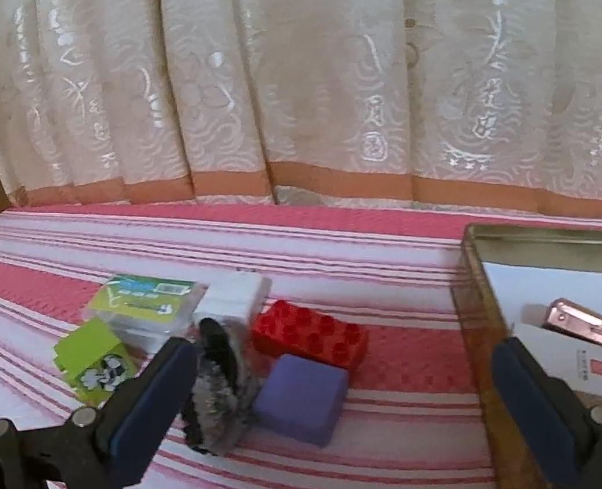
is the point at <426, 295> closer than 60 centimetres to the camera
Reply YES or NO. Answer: YES
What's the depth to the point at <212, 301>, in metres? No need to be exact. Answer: 0.22 metres
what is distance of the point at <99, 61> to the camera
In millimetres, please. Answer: 313 millimetres
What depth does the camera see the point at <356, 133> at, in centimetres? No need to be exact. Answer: 34 centimetres
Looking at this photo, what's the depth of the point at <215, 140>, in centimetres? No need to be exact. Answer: 35 centimetres
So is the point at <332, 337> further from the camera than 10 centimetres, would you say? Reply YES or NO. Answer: YES
